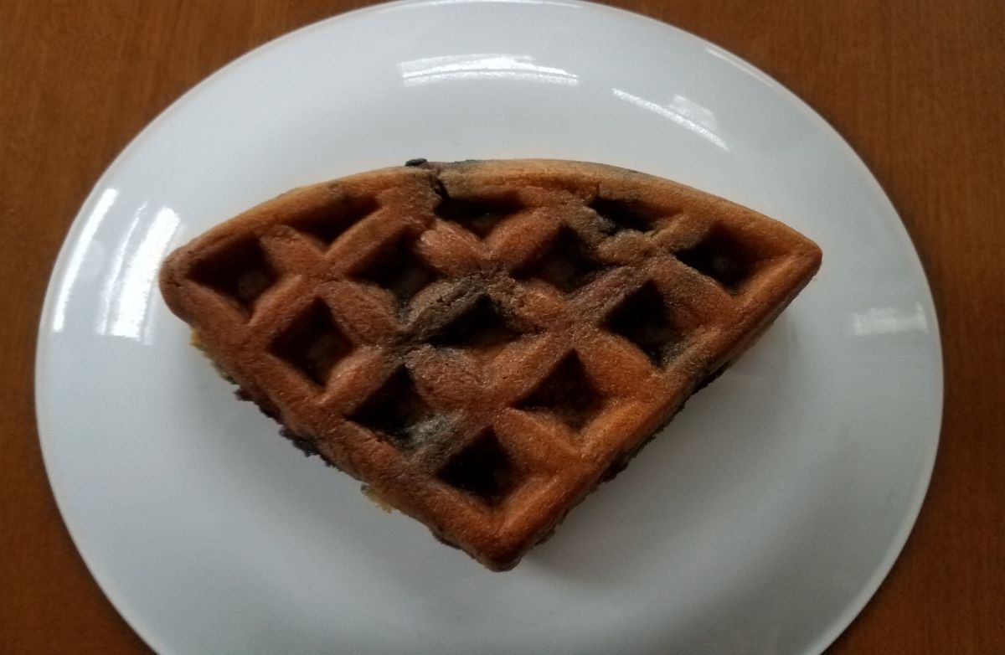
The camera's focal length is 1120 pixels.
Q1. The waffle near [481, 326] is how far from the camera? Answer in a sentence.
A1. The estimated depth of the waffle near [481, 326] from the camera is 22.1 centimetres.

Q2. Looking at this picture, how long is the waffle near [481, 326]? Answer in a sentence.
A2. The physical length of the waffle near [481, 326] comes to roughly 11.8 centimetres.

